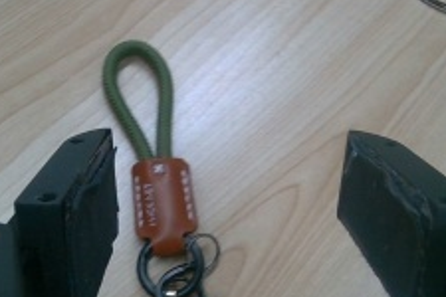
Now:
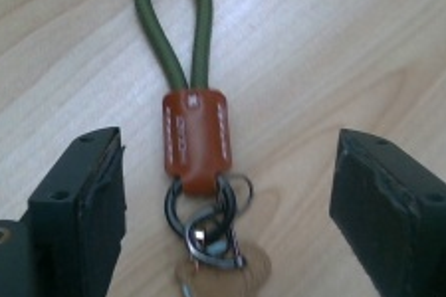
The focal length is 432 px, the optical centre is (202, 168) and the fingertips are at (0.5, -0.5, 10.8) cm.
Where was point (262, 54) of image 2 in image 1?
[220, 126]
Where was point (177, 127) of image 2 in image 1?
[145, 193]
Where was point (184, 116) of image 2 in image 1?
[151, 183]
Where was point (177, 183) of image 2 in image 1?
[148, 245]
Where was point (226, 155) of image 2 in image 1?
[192, 216]
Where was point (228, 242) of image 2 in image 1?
out of view
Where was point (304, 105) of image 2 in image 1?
[261, 168]
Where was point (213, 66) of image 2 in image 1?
[176, 138]
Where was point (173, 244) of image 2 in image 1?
out of view
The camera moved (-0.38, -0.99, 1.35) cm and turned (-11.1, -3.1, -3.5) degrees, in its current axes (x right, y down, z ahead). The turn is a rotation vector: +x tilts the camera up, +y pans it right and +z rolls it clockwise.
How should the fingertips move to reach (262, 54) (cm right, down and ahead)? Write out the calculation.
Match in image 1: (220, 126)
Lens distortion: small
With the camera's turn undone = (220, 126) rotated by (11.1, 3.1, 3.5) degrees = (250, 40)
Shift in y = 40 − 54 = -14 px
Pixels from centre = 40 − 168 = -128 px
Depth = (focal length × move down − pixels from centre × move ahead) / shift = (432 × (-0.99) − (-128) × 1.35) / (-14) = (-427.68 − (-172.8)) / (-14) = -254.88 / (-14) = 18.2 cm
Right of the camera = (x − centre x) × depth / focal length = (262 − 202) × 18.2 / 432 = 2.5 cm
Down from the camera = (y − centre y) × depth / focal length = (54 − 168) × 18.2 / 432 = -4.8 cm
Offset = (right, down, depth) − fingertips = (2.5, -4.8, 18.2) − (0.5, -0.5, 10.8) = (2.0, -4.3, 7.4) cm
Would the fingertips close on that exact spot? no
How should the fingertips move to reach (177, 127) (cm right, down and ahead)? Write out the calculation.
Match in image 1: (145, 193)
Lens distortion: small
With the camera's turn undone = (145, 193) rotated by (11.1, 3.1, 3.5) degrees = (169, 106)
Shift in y = 106 − 127 = -21 px
Pixels from centre = 106 − 168 = -62 px
Depth = (focal length × move down − pixels from centre × move ahead) / shift = (432 × (-0.99) − (-62) × 1.35) / (-21) = (-427.68 − (-83.7)) / (-21) = -343.98 / (-21) = 16.4 cm
Right of the camera = (x − centre x) × depth / focal length = (177 − 202) × 16.4 / 432 = -0.9 cm
Down from the camera = (y − centre y) × depth / focal length = (127 − 168) × 16.4 / 432 = -1.6 cm
Offset = (right, down, depth) − fingertips = (-0.9, -1.6, 16.4) − (0.5, -0.5, 10.8) = (-1.4, -1.1, 5.6) cm
Would the fingertips close on that exact spot? no
